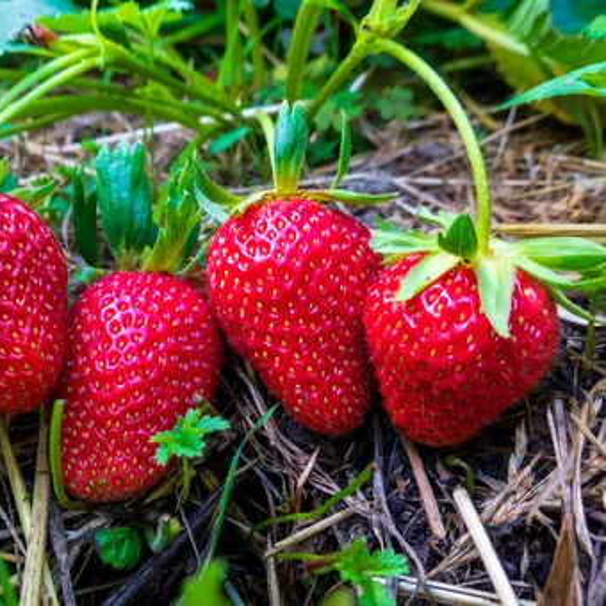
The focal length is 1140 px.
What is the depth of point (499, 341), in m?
0.174
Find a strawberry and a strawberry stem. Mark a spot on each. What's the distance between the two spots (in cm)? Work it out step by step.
Strawberry: at (132, 334), depth ≈ 19.2 cm
Strawberry stem: at (462, 131), depth ≈ 18.4 cm
Offset in the image plane ≈ 6.3 cm
Depth offset = 19.2 - 18.4 = 0.8 cm
Total distance = sqrt(offset in the image plane^2 + depth offset^2) = sqrt(6.3^2 + 0.8^2) = 6.4 cm
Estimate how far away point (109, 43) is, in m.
0.224
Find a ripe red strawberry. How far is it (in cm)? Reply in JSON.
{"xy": [298, 305], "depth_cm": 18.4}
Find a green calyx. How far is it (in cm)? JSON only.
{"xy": [284, 170], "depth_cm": 19.2}
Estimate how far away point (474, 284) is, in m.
0.175
